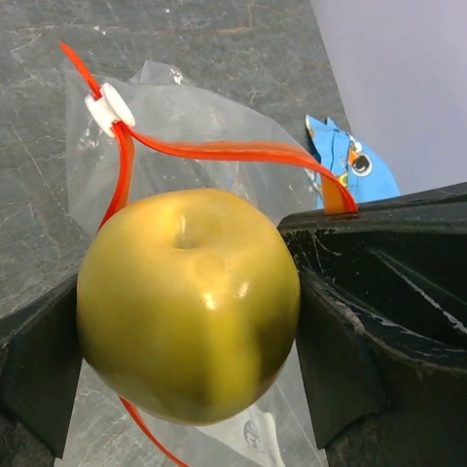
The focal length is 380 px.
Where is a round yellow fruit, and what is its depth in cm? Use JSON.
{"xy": [189, 292], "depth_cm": 9.7}
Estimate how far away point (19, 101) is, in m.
0.291
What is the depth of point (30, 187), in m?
0.280
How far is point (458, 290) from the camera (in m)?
0.110
